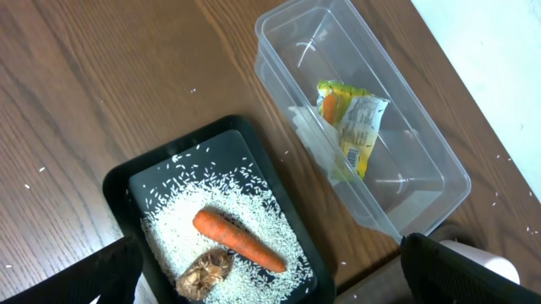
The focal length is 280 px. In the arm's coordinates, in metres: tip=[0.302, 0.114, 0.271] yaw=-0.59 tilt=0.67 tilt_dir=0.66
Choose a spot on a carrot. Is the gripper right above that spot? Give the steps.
Carrot: pixel (211, 224)
Where the gripper would land: (219, 212)
Gap right in the image ~ -0.011 m
Gap up in the image ~ -0.013 m
Image right, in the arm's axes = (cos(yaw), sin(yaw)) = (cos(-0.59), sin(-0.59)) = (0.831, -0.556)
Image up, in the arm's axes = (-sin(yaw), cos(yaw)) = (0.556, 0.831)
Move = gap right * image right + gap up * image up = -0.011 * (0.831, -0.556) + (-0.013) * (0.556, 0.831) = (-0.016, -0.005) m
Target = tip + move = (0.302, 0.114) + (-0.016, -0.005) = (0.286, 0.109) m
Distance to move = sqrt((-0.016)**2 + (-0.005)**2) = 0.017 m
Lined up (within 0.02 m)? 0.017 < 0.02, so yes
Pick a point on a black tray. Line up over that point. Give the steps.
Black tray: pixel (237, 138)
Where the gripper would land: (219, 212)
Gap right in the image ~ 0.021 m
Gap up in the image ~ 0.101 m
Image right, in the arm's axes = (cos(yaw), sin(yaw)) = (cos(-0.59), sin(-0.59)) = (0.831, -0.556)
Image up, in the arm's axes = (-sin(yaw), cos(yaw)) = (0.556, 0.831)
Move = gap right * image right + gap up * image up = 0.021 * (0.831, -0.556) + 0.101 * (0.556, 0.831) = (0.074, 0.072) m
Target = tip + move = (0.302, 0.114) + (0.074, 0.072) = (0.376, 0.186) m
Distance to move = sqrt(0.074**2 + 0.072**2) = 0.103 m
Lined up before the move (within 0.02 m)? 0.103 >= 0.02, so no
